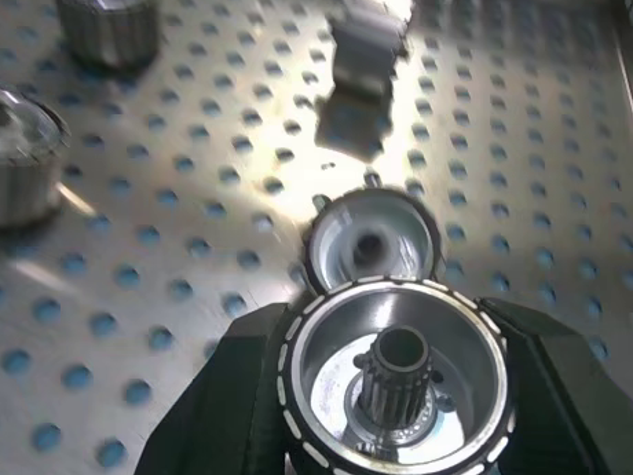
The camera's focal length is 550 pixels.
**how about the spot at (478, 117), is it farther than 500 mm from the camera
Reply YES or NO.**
NO

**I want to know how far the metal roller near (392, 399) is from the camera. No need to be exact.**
8 cm or so.

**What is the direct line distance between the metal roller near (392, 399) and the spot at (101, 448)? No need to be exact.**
Roughly 8 cm.

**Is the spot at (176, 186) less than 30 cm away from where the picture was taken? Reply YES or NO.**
YES

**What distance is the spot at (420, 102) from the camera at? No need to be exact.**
Maybe 21 cm.

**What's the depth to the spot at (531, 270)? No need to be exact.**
Approximately 17 cm.

